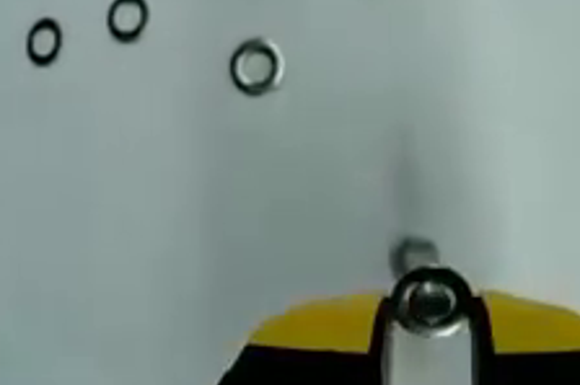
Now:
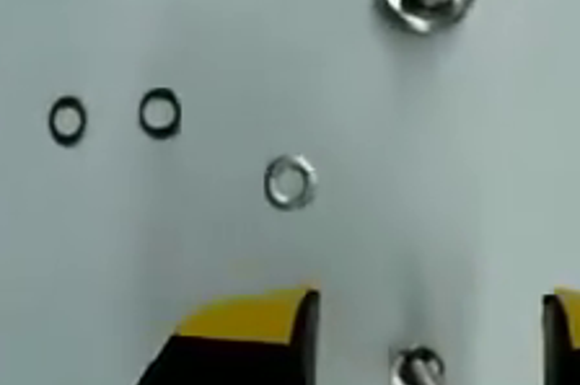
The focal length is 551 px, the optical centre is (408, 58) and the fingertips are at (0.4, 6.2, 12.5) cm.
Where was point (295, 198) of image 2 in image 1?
[263, 81]
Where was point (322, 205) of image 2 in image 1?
[292, 86]
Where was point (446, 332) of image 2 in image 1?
[442, 213]
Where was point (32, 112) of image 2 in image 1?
[12, 38]
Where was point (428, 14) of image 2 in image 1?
out of view
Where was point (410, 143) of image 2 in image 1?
[378, 12]
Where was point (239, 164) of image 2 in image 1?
[206, 55]
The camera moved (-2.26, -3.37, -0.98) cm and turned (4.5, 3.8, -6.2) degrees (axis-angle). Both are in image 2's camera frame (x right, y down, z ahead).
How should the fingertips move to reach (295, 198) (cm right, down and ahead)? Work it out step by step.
In image 1: (263, 81)
Lens distortion: small
With the camera's turn undone = (263, 81) rotated by (-4.5, -3.8, 6.2) degrees = (218, 107)
Parallax in y = 107 − 198 = -91 px
Pixels from centre = 107 − 58 = 49 px
Depth = (focal length × move down − pixels from centre × move ahead) / parallax = (551 × (-3.37) − 49 × (-0.98)) / (-91) = (-1856.87 − (-48.02)) / (-91) = -1808.85 / (-91) = 19.9 cm
Right of the camera ≈ -4.2 cm
Down from the camera ≈ 5.3 cm
Offset = (right, down, depth) − fingertips = (-4.2, 5.3, 19.9) − (0.4, 6.2, 12.5) = (-4.6, -0.9, 7.4) cm
Between the fingers? no
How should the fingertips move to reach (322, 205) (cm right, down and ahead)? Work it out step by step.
In image 1: (292, 86)
Lens distortion: small
With the camera's turn undone = (292, 86) rotated by (-4.5, -3.8, 6.2) degrees = (248, 115)
Parallax in y = 115 − 205 = -90 px
Pixels from centre = 115 − 58 = 57 px
Depth = (focal length × move down − pixels from centre × move ahead) / parallax = (551 × (-3.37) − 57 × (-0.98)) / (-90) = (-1856.87 − (-55.86)) / (-90) = -1801.01 / (-90) = 20.0 cm
Right of the camera ≈ -3.3 cm
Down from the camera ≈ 5.6 cm
Offset = (right, down, depth) − fingertips = (-3.3, 5.6, 20.0) − (0.4, 6.2, 12.5) = (-3.7, -0.6, 7.5) cm
Between the fingers? no
